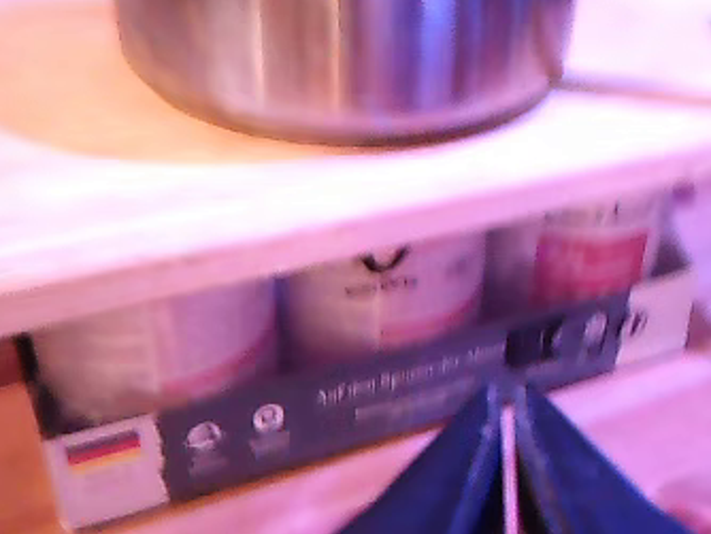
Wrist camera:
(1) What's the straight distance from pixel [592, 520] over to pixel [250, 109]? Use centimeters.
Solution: About 31.4 centimeters
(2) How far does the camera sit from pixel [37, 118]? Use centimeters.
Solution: About 40.2 centimeters
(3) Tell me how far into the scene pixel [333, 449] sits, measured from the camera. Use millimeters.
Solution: About 435 millimeters
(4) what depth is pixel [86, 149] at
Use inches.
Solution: About 15.1 inches
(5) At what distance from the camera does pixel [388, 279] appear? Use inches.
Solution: About 15.8 inches
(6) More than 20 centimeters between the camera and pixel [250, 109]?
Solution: Yes
